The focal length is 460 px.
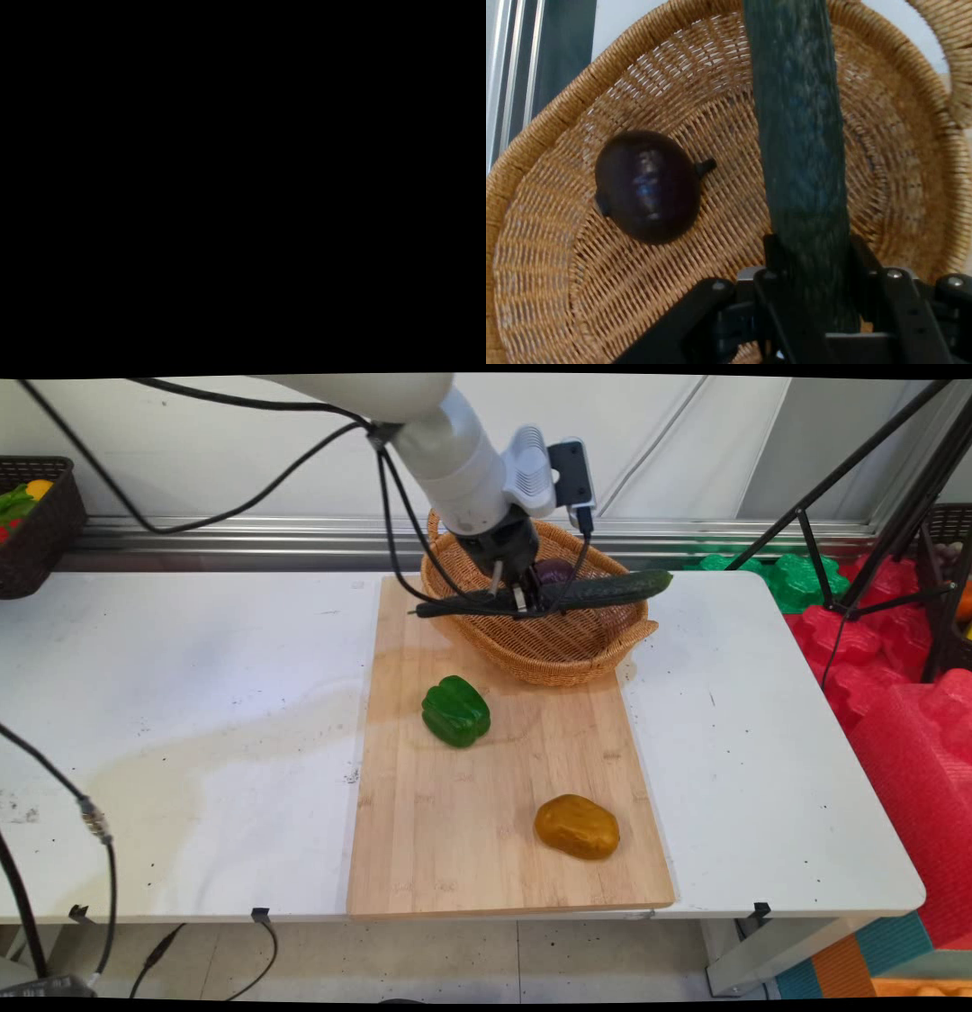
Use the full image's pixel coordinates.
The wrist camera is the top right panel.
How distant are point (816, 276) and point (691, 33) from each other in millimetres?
245

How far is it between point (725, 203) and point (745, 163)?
34 millimetres

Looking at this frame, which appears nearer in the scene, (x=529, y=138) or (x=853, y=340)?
(x=853, y=340)

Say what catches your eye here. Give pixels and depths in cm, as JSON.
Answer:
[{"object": "purple onion", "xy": [647, 186], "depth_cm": 29.8}]

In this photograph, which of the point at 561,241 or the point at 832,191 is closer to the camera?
the point at 832,191

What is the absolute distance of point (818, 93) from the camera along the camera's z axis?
155 millimetres

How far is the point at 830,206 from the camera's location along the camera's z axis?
0.526ft

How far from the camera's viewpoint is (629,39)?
34.1 cm

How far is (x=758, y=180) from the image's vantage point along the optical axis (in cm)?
34.5

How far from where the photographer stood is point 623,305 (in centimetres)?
37.0

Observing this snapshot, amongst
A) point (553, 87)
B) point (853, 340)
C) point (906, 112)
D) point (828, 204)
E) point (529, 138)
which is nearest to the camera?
point (853, 340)

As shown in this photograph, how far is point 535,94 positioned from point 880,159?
0.333 meters

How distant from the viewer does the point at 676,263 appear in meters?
0.359

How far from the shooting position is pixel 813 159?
0.157 metres

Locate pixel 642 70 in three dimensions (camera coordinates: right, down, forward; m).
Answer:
(-0.067, -0.086, 0.357)

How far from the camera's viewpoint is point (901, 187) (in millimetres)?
294

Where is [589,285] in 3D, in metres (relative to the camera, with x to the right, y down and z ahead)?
(-0.116, 0.086, 0.382)

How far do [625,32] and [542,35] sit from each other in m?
0.166
